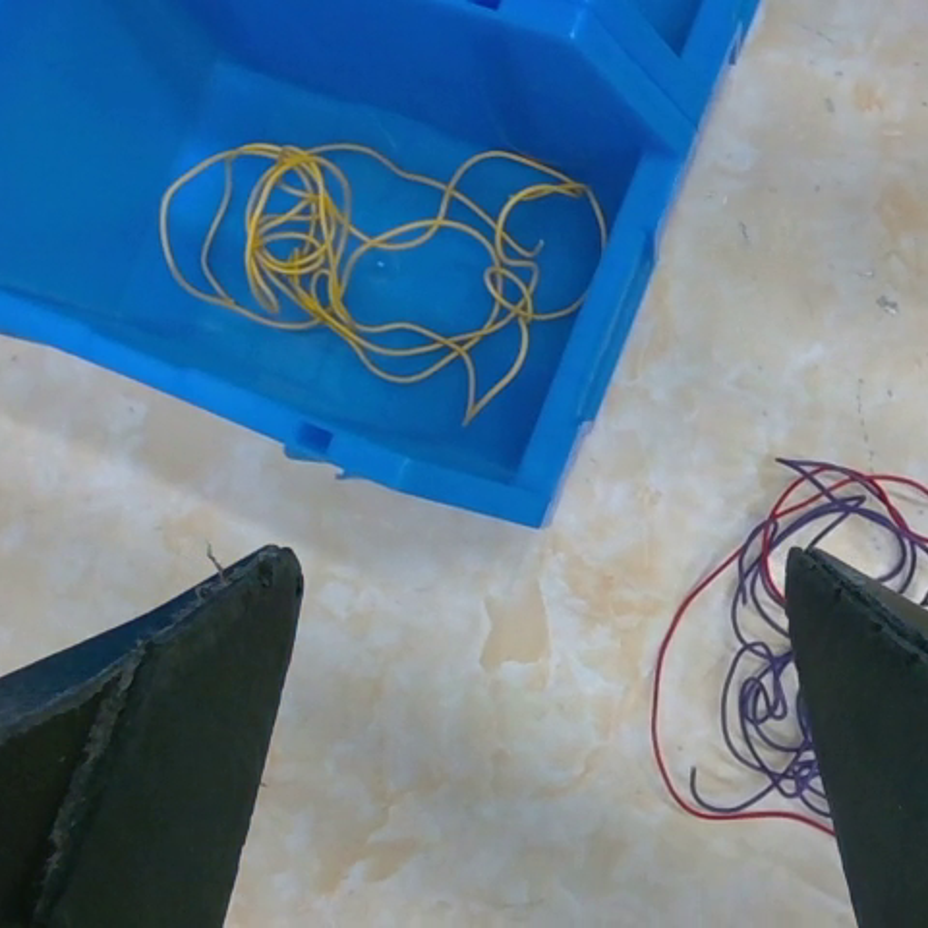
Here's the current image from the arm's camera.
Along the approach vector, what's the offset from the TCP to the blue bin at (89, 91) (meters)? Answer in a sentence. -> The blue bin at (89, 91) lies ahead of the gripper tips, along the gripper axis, by 0.235 m.
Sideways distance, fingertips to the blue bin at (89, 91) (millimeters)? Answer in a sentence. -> To line the gripper up with the blue bin at (89, 91), it needs to move 175 mm to the left.
